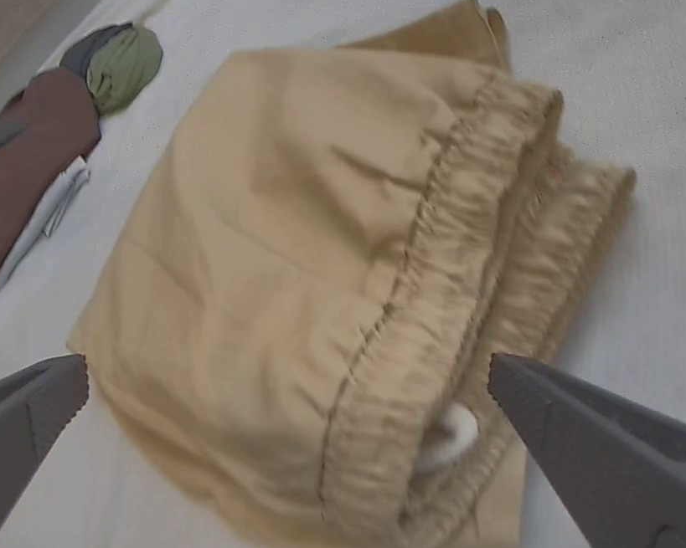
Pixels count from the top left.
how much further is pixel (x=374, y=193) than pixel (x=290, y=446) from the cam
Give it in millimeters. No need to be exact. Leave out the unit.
34

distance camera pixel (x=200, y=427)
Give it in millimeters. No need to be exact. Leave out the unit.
152

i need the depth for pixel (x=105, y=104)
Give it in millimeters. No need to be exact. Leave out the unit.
435

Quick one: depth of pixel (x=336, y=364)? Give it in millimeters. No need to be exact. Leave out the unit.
139

